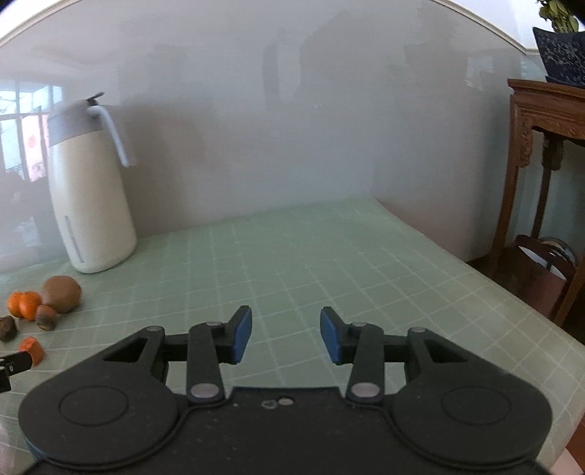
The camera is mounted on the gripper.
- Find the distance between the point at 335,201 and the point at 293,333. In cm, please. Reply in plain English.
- About 36.7 cm.
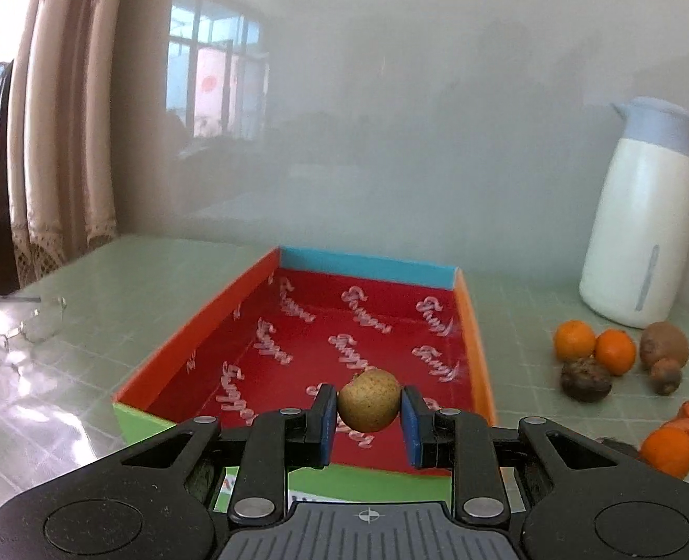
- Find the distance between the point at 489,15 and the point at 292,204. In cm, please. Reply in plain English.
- About 38.5 cm.
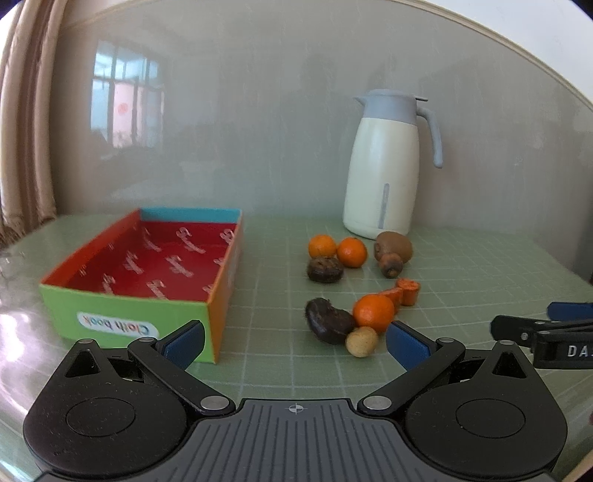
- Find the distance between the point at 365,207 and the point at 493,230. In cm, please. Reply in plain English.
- About 43.5 cm.
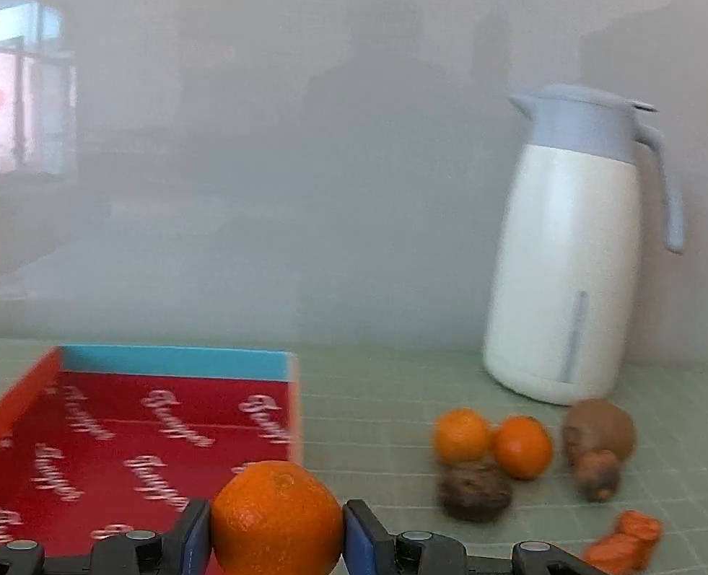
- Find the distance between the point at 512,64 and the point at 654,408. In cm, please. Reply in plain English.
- About 35.4 cm.
